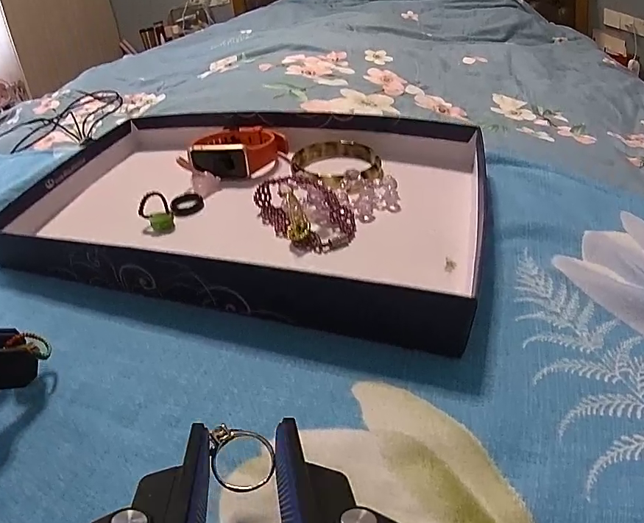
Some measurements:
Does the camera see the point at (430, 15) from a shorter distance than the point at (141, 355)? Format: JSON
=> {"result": false}
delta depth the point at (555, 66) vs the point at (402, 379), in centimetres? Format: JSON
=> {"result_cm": 83.4}
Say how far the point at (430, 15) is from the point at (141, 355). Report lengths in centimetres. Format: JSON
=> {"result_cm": 171.7}
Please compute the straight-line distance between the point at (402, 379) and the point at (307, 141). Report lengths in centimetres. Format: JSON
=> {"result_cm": 21.9}
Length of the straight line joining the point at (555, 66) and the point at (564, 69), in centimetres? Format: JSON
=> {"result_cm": 2.7}
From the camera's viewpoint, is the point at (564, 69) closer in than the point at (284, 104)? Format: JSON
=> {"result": false}
